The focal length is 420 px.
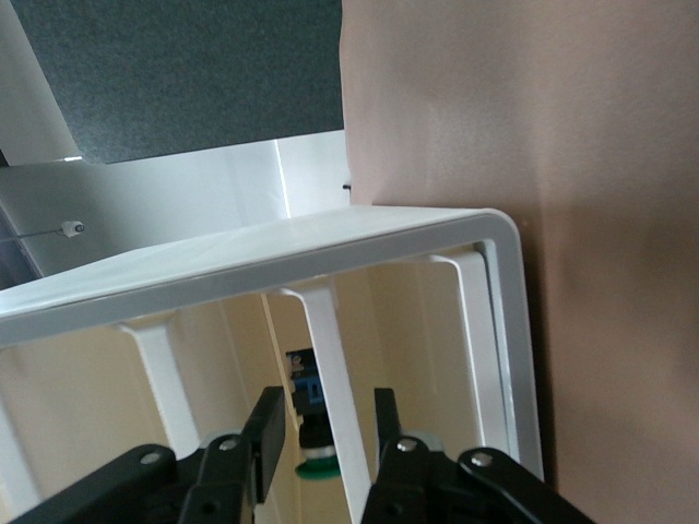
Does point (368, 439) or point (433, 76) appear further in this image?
point (433, 76)

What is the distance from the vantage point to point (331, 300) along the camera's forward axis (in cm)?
17.6

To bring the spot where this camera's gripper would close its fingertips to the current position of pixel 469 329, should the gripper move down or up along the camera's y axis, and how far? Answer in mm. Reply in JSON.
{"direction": "up", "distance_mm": 34}

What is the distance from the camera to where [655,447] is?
5.27 inches

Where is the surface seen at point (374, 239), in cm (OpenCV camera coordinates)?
(0.8, -1.0, 16.4)

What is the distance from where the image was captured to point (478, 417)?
201 mm

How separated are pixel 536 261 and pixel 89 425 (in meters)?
0.229

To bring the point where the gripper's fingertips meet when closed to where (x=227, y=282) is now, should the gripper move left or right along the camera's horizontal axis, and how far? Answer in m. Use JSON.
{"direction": "left", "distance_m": 0.036}

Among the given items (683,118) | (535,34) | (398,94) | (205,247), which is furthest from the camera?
(398,94)

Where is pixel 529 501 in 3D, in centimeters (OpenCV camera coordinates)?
(3.9, 5.3, 9.4)

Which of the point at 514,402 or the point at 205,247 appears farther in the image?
the point at 205,247

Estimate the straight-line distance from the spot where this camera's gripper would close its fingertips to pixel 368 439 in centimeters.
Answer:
4.6

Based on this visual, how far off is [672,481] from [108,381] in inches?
10.15

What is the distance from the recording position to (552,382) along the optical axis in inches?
7.39

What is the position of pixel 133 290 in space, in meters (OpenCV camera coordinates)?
(-0.081, 0.009, 0.155)

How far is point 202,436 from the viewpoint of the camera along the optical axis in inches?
6.98

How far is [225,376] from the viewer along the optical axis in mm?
216

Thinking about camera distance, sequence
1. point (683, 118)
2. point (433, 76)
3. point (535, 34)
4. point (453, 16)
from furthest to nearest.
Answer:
point (433, 76) → point (453, 16) → point (535, 34) → point (683, 118)

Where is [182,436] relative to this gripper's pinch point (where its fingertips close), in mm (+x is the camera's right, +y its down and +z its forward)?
(-59, 7, 8)

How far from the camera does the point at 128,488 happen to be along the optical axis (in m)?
0.097

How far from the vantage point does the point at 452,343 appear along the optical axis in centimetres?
20.9

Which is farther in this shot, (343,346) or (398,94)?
(398,94)

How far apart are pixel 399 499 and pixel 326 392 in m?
0.095

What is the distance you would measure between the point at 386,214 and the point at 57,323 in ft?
0.586

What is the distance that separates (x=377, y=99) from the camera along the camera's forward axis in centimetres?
39.2

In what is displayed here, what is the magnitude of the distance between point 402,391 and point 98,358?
172 mm

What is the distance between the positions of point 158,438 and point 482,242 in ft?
0.799
